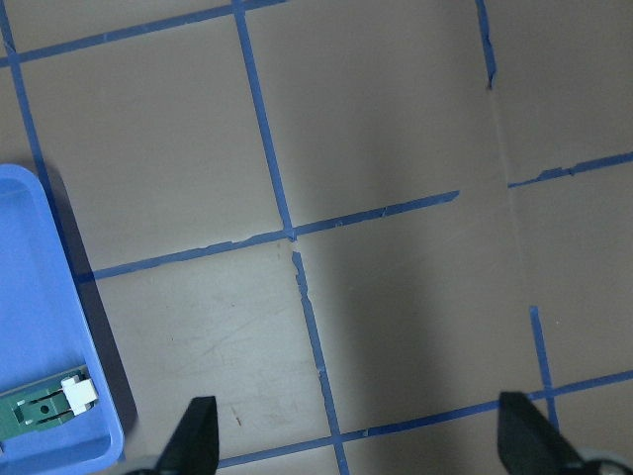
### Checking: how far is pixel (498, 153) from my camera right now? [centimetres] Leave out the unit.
48.5

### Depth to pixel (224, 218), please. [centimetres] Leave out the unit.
49.0

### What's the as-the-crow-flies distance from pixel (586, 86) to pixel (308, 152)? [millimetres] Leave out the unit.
299

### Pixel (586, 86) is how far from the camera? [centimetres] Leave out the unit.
47.9

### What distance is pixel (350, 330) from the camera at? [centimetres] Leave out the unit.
50.2

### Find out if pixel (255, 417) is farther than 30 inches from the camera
no

